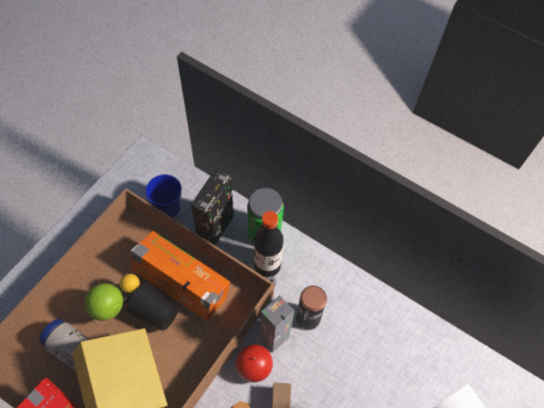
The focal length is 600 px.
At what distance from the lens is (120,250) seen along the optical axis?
1.344 metres

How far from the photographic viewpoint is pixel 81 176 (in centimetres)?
248.1

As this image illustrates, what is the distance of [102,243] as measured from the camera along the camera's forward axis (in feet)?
4.431

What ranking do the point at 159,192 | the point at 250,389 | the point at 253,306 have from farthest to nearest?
the point at 159,192, the point at 253,306, the point at 250,389

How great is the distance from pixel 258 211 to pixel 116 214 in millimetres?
345

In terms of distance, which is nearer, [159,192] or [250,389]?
[250,389]

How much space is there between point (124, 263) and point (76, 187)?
1.241m

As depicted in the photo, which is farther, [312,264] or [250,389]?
[312,264]

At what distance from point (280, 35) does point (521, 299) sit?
1.900 m

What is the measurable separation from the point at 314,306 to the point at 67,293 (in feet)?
1.777

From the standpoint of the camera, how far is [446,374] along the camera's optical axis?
123.4 centimetres

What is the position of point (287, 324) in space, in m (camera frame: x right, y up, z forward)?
(0.030, -0.231, 1.148)

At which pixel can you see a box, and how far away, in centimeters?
(281, 404), 114.7 centimeters

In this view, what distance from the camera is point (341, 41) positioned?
2878 mm

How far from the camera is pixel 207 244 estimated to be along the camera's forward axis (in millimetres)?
1288

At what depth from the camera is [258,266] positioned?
4.243ft

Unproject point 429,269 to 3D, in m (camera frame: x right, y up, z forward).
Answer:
(0.403, -0.168, 1.524)

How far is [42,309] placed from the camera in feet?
4.177
